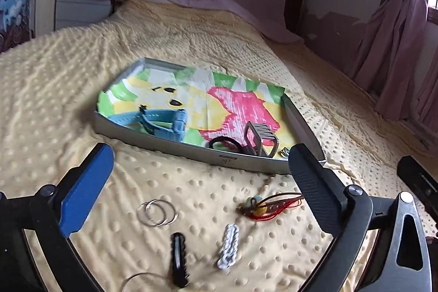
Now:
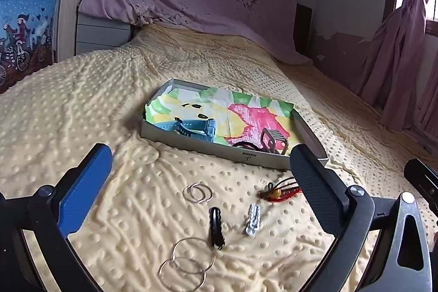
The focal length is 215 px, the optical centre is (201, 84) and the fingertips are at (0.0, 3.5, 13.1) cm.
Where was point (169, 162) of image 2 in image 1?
[123, 169]
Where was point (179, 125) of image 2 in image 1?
[142, 117]
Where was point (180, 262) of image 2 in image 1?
out of view
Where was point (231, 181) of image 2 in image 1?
[202, 194]
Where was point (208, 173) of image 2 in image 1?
[173, 184]
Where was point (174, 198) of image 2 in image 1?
[125, 220]
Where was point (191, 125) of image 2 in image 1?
[158, 116]
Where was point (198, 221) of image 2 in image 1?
[155, 251]
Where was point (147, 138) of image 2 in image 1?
[102, 134]
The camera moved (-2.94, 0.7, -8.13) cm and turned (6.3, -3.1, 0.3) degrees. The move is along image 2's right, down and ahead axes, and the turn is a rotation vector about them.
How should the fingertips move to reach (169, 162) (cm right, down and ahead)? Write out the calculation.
Match in image 1: (123, 169)
Lens distortion: too large to triangulate
Estimated depth ≈ 29.1 cm
Right of the camera ≈ -4.5 cm
Down from the camera ≈ 11.2 cm
From the fingertips = (right, down, depth) - fingertips = (-4.5, 11.2, 29.1) - (0.0, 3.5, 13.1) = (-4.5, 7.7, 16.0) cm
If I closed now, would that point be between the fingertips? no
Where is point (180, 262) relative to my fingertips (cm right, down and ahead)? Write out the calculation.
Match in image 1: out of view, so can't triangulate
Estimated depth ≈ 16.1 cm
Right of the camera ≈ -2.1 cm
Down from the camera ≈ 18.1 cm
From the fingertips = (right, down, depth) - fingertips = (-2.1, 18.1, 16.1) - (0.0, 3.5, 13.1) = (-2.1, 14.6, 3.0) cm
If I closed now, would that point be between the fingertips? no
